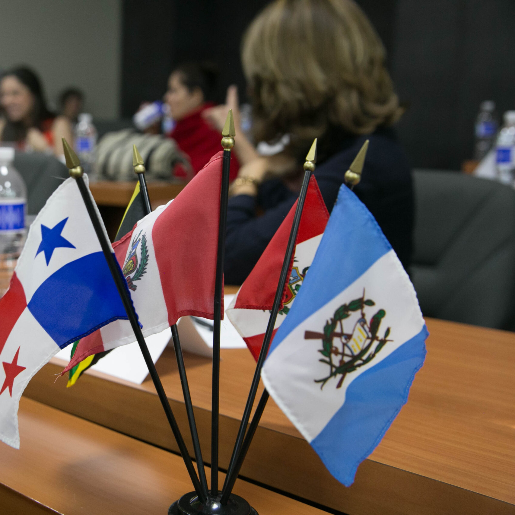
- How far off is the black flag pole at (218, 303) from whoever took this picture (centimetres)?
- About 68.4 centimetres from the camera.
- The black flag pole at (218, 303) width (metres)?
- Around 0.005 metres across.
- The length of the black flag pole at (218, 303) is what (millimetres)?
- 279 millimetres, roughly.
